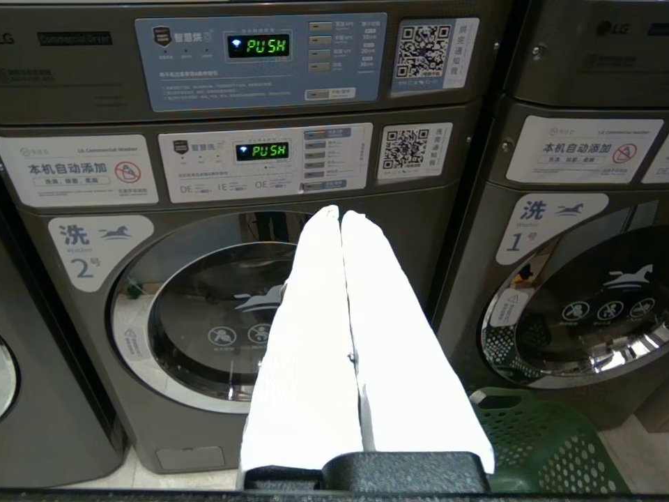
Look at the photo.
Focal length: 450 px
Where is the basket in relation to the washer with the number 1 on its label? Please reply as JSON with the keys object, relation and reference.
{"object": "basket", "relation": "next to", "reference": "washer number 1"}
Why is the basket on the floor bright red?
It isn't red; the basket on the floor is green.
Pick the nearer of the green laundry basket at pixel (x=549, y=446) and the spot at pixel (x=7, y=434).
the spot at pixel (x=7, y=434)
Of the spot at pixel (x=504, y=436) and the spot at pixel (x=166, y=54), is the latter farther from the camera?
no
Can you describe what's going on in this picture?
The view shows a row of dark grey commercial laundry machines with round glass doors, labels in Chinese and lit control panels. A gripper with two white fingers reaches in from the bottom of the frame. A plastic basket with holes sits on the floor at the lower right.
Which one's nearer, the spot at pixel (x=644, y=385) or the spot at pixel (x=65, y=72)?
the spot at pixel (x=65, y=72)
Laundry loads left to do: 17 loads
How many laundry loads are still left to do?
17 loads
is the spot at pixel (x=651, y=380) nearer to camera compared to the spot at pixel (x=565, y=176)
no
